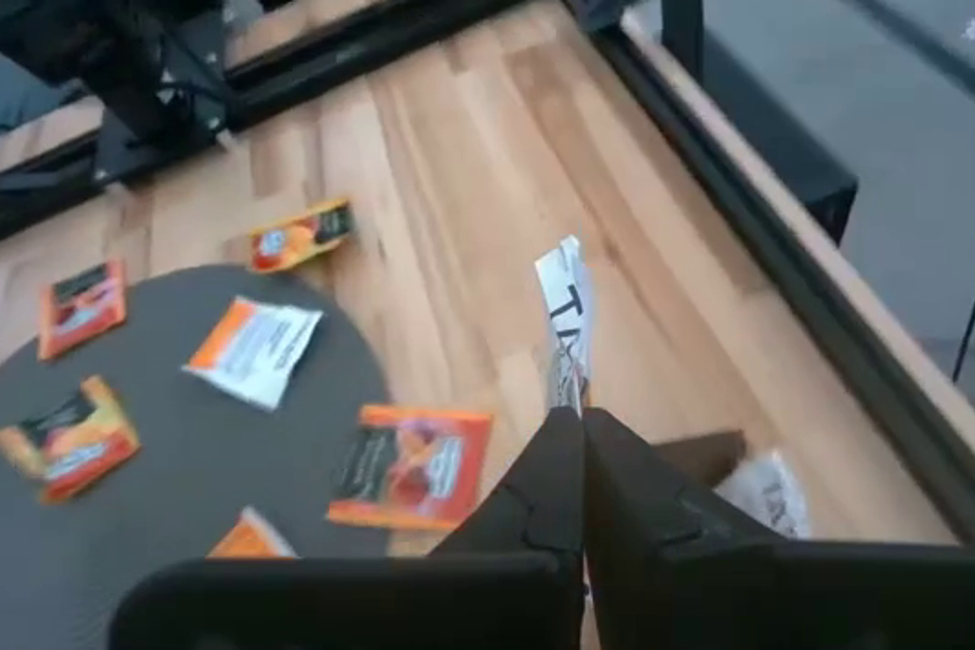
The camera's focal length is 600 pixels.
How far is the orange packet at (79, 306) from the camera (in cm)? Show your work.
Actual span ≈ 7.1 cm
Opposite edges: (41, 326), (126, 284)
Span in the image = √((126 − 41)² + (326 − 284)²) = 95 px
Depth = focal length × actual span ÷ span in the image = 600 × 7.1 ÷ 95 = 44.8 cm
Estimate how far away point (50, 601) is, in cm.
32.5
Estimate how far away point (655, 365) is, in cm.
31.2
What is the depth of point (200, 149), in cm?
51.6
